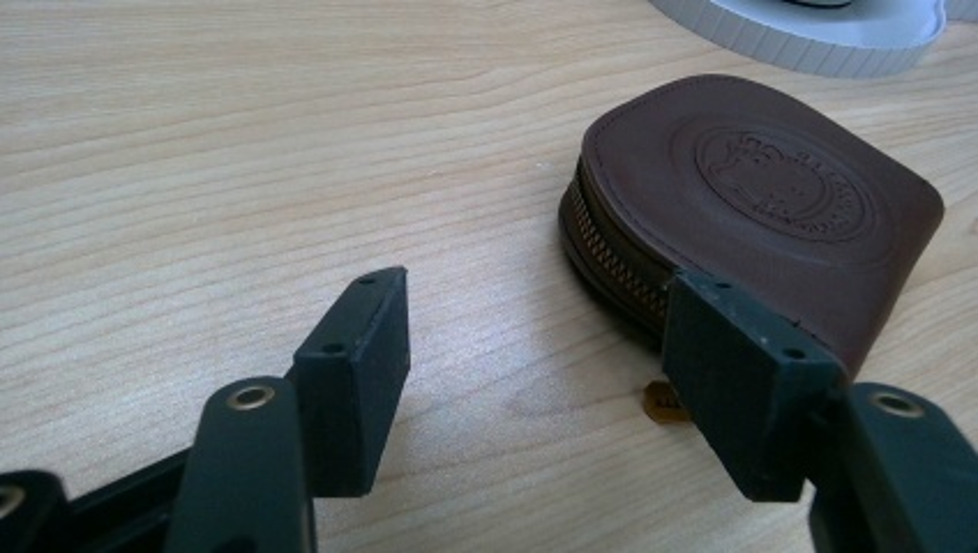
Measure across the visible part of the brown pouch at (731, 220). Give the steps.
True span: about 8.3 cm
Endpoints: (584, 141), (890, 307)
Apparent span = sqrt((890 - 584)^2 + (307 - 141)^2) = 348 px
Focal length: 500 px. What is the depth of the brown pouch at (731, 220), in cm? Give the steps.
Distance from the camera = focal length * true span / apparent span = 500 * 8.3 / 348 = 11.9 cm
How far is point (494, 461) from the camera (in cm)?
11.1
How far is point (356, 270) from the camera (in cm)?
13.5
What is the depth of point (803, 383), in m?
0.066
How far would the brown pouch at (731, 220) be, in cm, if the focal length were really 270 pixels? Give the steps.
Distance from the camera = focal length * true span / apparent span = 270 * 8.3 / 348 = 6.4 cm
